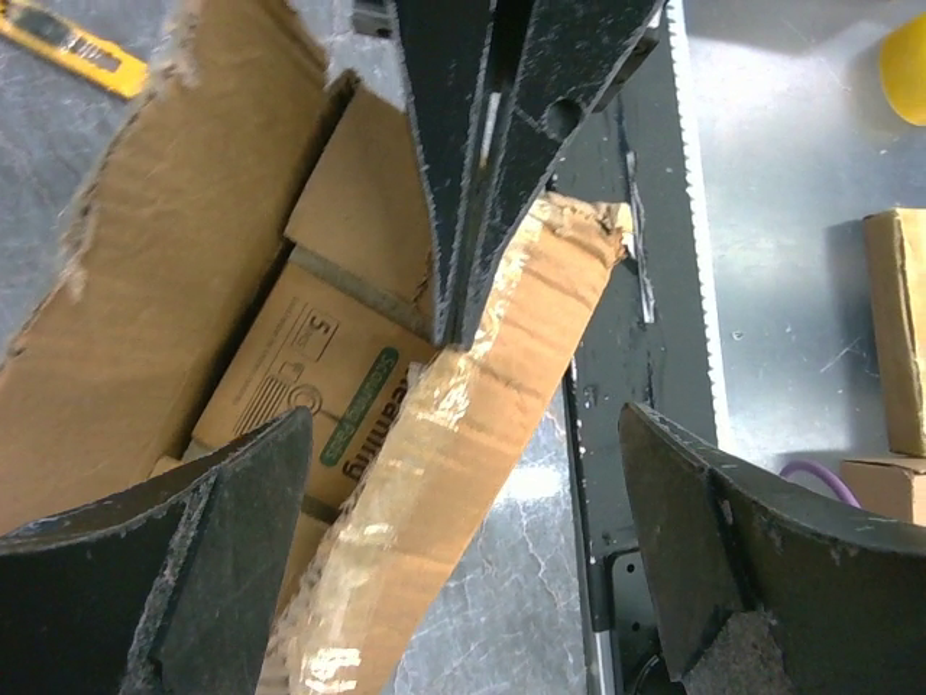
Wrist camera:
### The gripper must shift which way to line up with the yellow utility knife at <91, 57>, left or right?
left

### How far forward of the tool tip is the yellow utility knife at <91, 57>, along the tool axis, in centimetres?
23.9

